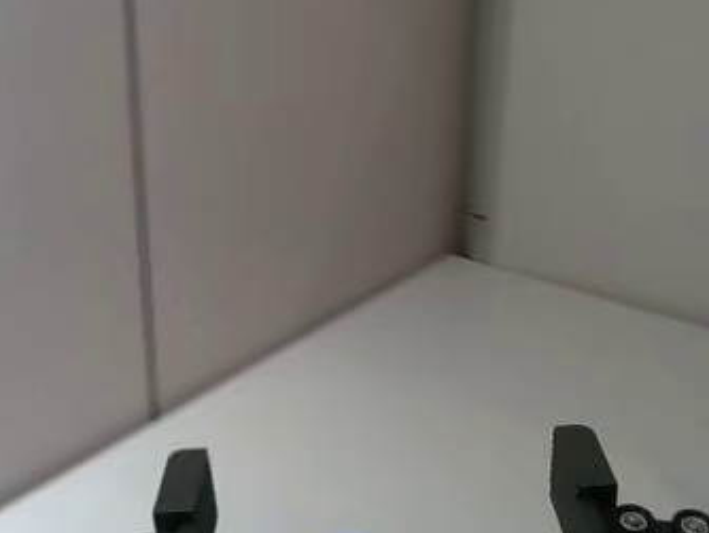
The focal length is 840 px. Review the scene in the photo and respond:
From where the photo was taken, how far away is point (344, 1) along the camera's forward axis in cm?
68.1

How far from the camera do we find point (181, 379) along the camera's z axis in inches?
25.26

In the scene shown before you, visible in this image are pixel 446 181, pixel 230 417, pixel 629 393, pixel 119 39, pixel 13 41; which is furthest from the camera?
pixel 446 181

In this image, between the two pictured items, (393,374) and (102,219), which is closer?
(102,219)

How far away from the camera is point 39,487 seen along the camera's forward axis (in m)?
0.550

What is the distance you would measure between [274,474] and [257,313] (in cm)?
16.5

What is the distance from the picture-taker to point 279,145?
2.172 ft

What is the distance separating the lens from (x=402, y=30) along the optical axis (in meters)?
0.758

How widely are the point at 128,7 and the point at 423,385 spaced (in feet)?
1.202

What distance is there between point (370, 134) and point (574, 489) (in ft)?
2.012

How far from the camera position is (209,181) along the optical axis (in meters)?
0.610

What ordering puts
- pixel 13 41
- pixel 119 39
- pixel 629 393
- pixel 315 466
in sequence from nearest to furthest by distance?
pixel 13 41 → pixel 119 39 → pixel 315 466 → pixel 629 393

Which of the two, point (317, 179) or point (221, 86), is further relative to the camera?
point (317, 179)

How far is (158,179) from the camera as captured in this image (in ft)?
1.867

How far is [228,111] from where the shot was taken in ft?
1.994

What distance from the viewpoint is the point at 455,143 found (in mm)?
895

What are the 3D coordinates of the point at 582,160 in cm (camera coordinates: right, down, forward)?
(22.2, -10.4, 81.3)

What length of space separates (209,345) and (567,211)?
390mm

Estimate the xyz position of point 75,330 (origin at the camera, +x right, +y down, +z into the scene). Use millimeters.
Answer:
(-181, 41, 545)

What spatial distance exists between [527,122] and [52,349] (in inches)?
20.09

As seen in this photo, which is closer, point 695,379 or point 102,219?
point 102,219

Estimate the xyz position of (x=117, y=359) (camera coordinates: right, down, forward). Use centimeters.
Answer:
(-16.4, 6.4, 58.4)

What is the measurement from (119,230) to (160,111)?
0.275 feet
